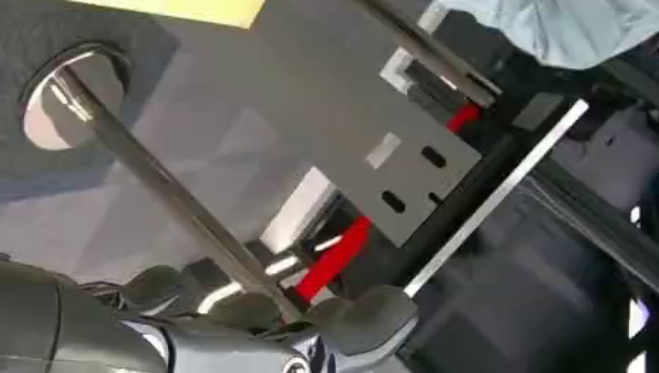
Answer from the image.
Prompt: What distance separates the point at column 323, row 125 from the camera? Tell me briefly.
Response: 115 centimetres from the camera.

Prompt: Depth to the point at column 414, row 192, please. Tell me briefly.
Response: I'd estimate 107 centimetres.

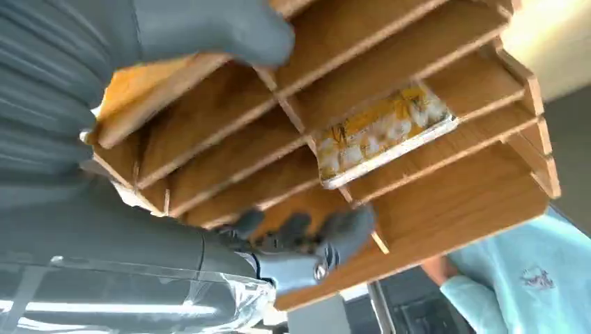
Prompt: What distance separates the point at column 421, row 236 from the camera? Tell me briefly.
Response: 18 centimetres from the camera.

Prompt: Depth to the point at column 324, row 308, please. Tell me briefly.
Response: I'd estimate 104 centimetres.

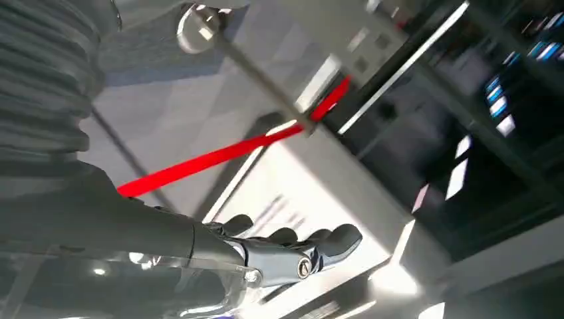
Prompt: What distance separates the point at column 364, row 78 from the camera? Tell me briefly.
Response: 101 centimetres from the camera.

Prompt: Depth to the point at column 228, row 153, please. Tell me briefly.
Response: I'd estimate 107 centimetres.

